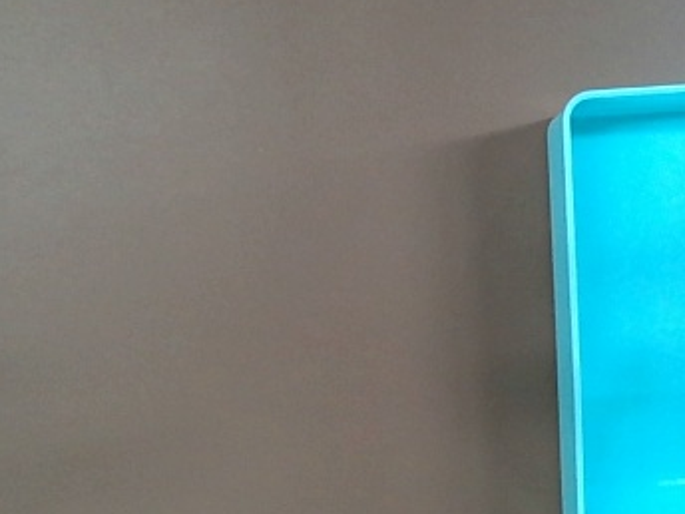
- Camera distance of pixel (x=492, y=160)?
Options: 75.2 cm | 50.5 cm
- 50.5 cm
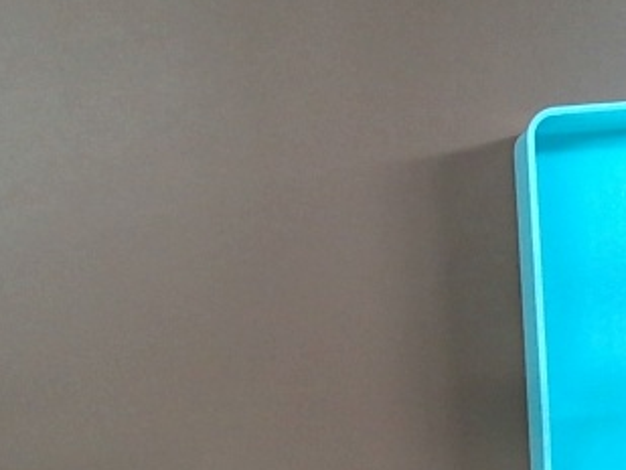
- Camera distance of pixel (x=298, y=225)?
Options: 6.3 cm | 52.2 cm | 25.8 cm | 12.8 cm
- 52.2 cm
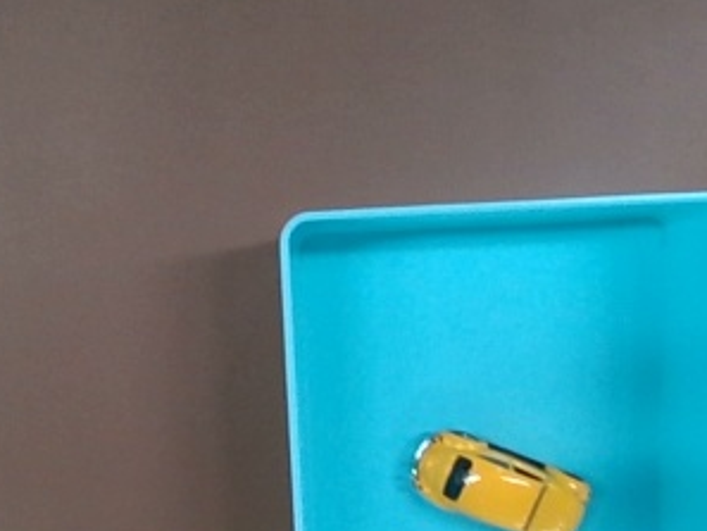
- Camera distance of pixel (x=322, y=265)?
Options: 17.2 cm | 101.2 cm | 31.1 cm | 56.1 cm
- 56.1 cm
